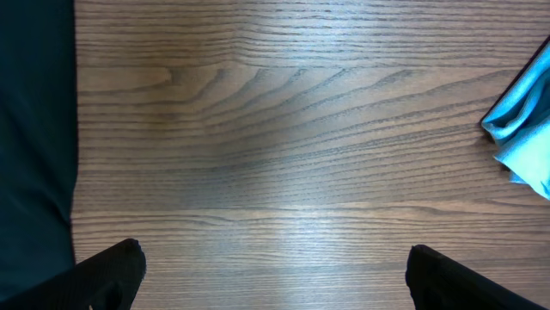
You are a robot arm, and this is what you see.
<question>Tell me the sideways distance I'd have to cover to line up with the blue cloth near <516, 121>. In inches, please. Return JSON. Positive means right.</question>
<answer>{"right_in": 8.1}</answer>
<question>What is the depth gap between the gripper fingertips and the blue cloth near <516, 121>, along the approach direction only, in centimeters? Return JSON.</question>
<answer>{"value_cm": 15.3}</answer>
